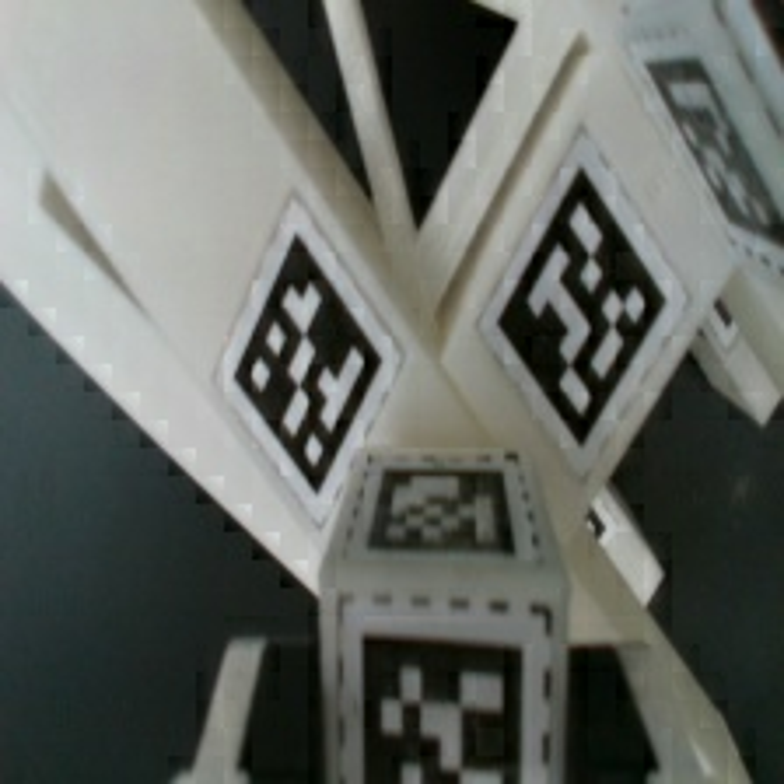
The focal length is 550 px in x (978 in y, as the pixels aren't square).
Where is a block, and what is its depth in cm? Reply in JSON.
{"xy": [446, 593], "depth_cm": 6.7}
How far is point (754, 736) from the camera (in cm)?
21.1
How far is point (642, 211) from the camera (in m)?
0.093
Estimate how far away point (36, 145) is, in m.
0.100
